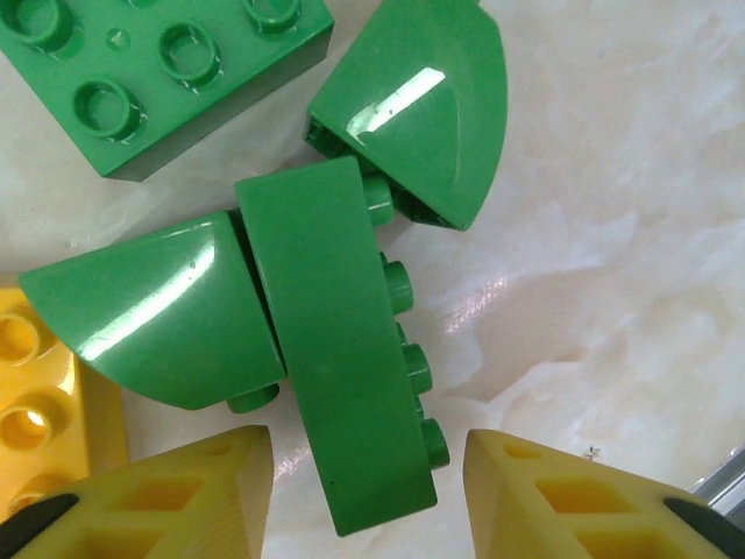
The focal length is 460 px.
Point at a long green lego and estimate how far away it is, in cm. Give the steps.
Position in the image: (338, 361)
Opposite edges: (302, 168), (403, 516)
Span in the image = √((403 - 302)² + (516 - 168)²) = 362 px
Physical span ≈ 6.2 cm
Distance = focal length · physical span / span in the image = 460 · 6.2 / 362 = 7.9 cm
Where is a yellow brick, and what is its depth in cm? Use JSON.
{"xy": [29, 396], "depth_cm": 7.9}
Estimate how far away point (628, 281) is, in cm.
11.6
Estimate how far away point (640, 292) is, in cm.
11.7
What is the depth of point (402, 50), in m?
0.067
